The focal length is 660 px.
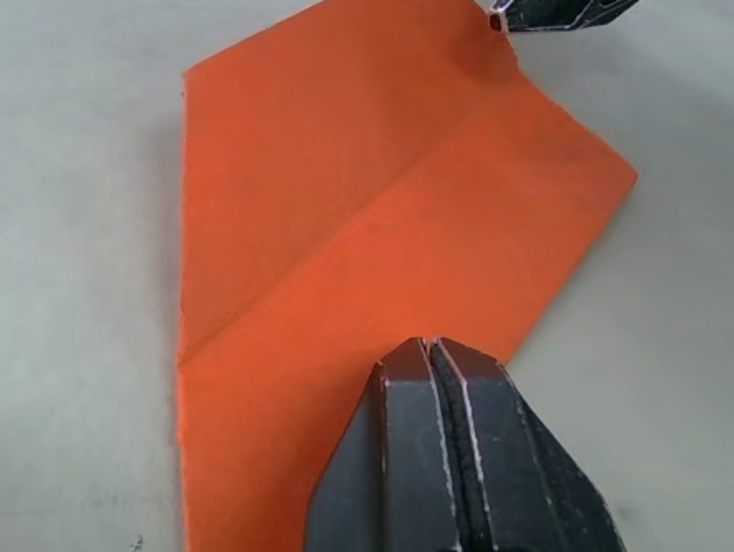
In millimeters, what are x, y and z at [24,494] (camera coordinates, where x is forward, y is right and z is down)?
(86, -46, 29)

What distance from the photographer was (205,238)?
0.106m

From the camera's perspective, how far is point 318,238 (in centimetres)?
11.1

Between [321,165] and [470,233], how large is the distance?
0.031m

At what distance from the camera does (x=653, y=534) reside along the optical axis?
0.103 metres

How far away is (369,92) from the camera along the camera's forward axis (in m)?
0.137

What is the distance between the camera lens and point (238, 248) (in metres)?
0.106

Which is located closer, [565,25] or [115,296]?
[115,296]

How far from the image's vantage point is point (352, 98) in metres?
0.134

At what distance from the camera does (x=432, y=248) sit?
4.68 inches

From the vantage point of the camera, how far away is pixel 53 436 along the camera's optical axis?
91 millimetres

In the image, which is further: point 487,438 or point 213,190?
point 213,190

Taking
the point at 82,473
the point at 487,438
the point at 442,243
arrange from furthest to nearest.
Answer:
the point at 442,243, the point at 82,473, the point at 487,438

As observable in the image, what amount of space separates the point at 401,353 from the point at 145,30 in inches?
4.34

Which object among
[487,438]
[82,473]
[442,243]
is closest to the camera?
[487,438]

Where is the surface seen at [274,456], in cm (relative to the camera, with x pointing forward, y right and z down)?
(8.9, -1.3, 2.5)

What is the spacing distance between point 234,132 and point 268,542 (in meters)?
0.072

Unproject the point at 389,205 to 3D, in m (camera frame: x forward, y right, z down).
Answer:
(0.121, 0.004, -0.013)

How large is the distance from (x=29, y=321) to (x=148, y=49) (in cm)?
7.4

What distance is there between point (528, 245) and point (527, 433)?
2.58 inches

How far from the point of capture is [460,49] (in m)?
0.156

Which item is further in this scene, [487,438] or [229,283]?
[229,283]

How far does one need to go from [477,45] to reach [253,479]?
117 millimetres
